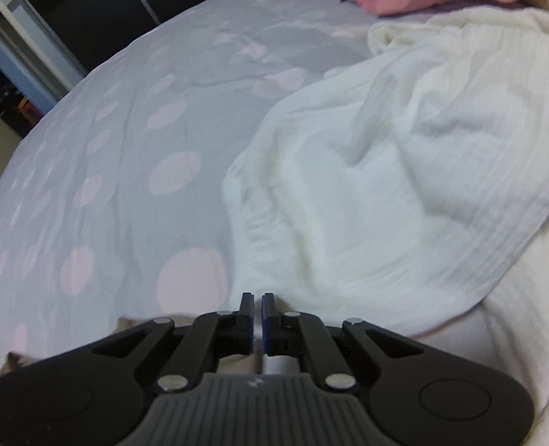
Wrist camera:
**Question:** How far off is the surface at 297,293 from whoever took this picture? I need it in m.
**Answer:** Depth: 0.167m.

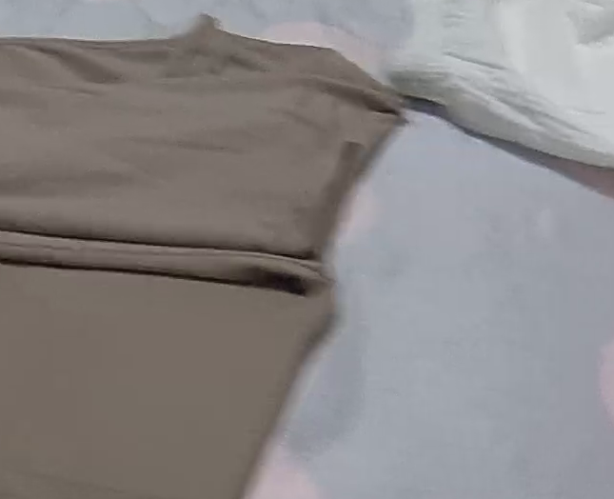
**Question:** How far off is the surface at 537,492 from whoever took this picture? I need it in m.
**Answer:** Depth: 0.213m.

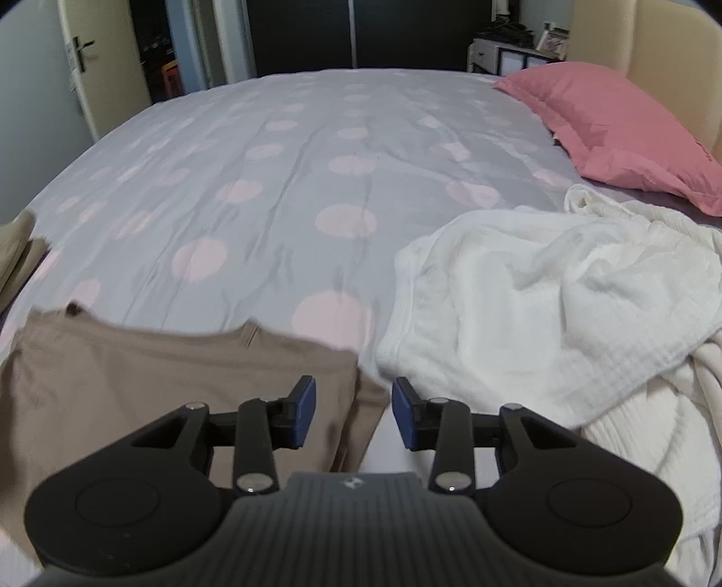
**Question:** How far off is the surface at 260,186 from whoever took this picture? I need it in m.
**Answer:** Depth: 0.458m.

